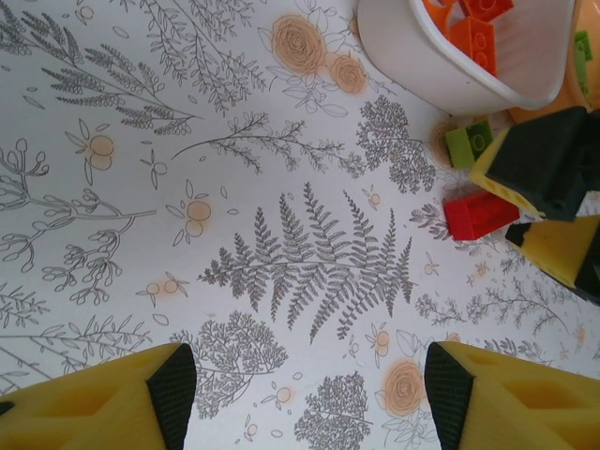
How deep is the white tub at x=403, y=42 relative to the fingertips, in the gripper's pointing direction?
18.7 cm

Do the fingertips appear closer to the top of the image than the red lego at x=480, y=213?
no

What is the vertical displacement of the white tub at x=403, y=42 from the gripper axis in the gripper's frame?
up 7.6 cm

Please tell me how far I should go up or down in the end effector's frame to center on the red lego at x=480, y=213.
down 4.3 cm

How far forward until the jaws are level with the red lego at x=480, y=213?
19.1 cm

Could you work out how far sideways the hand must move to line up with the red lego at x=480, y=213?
right 13.6 cm

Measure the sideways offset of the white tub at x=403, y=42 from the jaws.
right 6.1 cm

